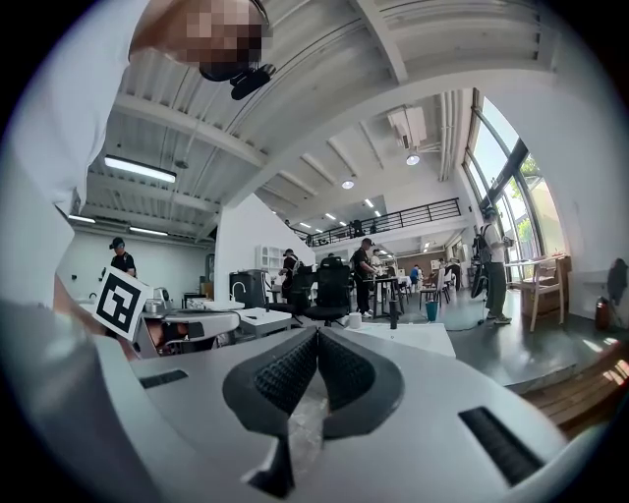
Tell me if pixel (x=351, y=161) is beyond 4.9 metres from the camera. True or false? true
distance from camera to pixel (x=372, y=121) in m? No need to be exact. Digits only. 4.3
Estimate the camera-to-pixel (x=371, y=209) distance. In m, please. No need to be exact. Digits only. 8.9
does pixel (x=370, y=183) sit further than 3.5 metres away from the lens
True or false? true
